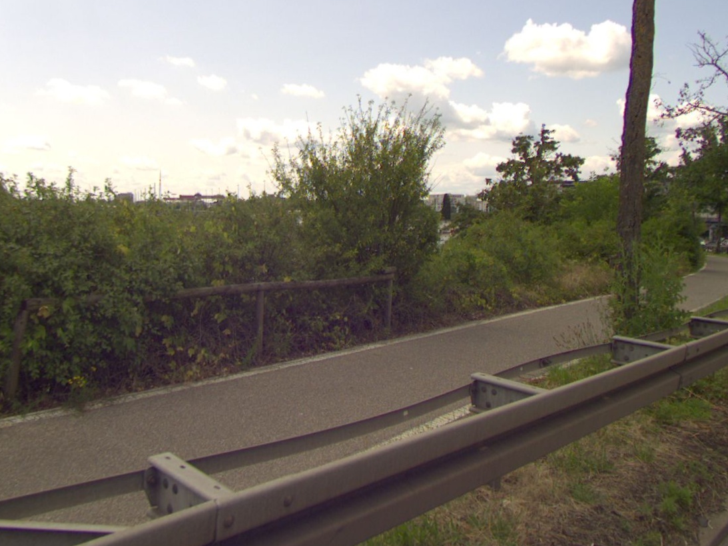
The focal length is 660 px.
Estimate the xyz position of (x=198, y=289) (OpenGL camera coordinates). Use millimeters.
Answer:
(-1428, -142, -5615)

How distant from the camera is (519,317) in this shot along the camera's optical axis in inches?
421

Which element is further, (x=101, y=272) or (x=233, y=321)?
(x=233, y=321)

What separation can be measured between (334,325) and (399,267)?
158 cm

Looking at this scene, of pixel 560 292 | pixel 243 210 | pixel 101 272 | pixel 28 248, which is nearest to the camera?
pixel 28 248

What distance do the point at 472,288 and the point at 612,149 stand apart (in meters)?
31.4

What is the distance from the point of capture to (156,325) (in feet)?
21.9

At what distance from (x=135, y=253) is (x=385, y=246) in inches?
162

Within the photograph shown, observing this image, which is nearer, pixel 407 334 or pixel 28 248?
pixel 28 248

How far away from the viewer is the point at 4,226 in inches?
179

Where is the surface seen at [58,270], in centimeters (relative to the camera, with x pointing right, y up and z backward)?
(-222, 1, -457)

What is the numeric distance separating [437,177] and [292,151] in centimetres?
231

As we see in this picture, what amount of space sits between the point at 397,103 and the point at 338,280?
10.7 feet

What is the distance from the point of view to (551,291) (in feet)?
42.2

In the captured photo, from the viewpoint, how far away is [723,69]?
669 inches

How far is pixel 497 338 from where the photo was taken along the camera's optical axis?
28.4 ft

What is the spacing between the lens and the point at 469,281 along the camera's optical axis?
11522 millimetres

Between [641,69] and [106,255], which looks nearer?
[106,255]

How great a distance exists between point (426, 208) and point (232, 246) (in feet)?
11.3

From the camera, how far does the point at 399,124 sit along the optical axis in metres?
9.15

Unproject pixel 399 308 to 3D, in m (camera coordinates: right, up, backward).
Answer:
(0.45, -0.45, -8.94)

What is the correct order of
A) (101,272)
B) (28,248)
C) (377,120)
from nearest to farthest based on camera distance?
1. (28,248)
2. (101,272)
3. (377,120)

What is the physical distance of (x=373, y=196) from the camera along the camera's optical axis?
8451 millimetres
